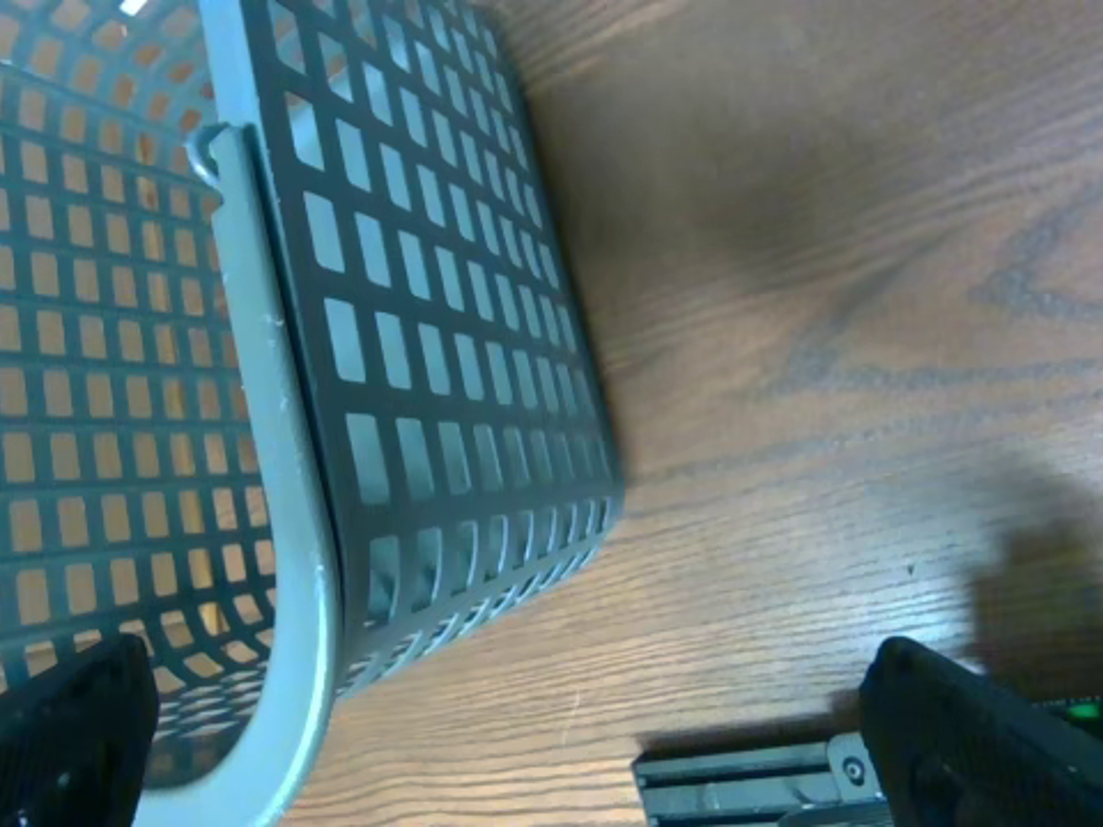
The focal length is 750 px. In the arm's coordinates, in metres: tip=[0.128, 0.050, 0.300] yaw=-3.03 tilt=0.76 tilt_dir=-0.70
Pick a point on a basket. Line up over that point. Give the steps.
Basket: pixel (233, 435)
Spot straight below the gripper: (856, 526)
Error right in the image ≈ -0.356 m
Error up in the image ≈ 0.044 m
Image right, in the arm's axes = (cos(yaw), sin(yaw)) = (cos(-3.03), sin(-3.03)) = (-0.994, -0.111)
Image up, in the arm's axes = (-sin(yaw), cos(yaw)) = (0.111, -0.994)
Move = error right · image right + error up · image up = -0.356 · (-0.994, -0.111) + 0.044 · (0.111, -0.994) = (0.359, -0.004) m
Target = tip + move = (0.128, 0.050) + (0.359, -0.004) = (0.487, 0.046) m
Distance to move = √(0.359² + (-0.004)²) = 0.359 m
Already lined up (within 0.02 m)? 0.359 ≥ 0.02, so no
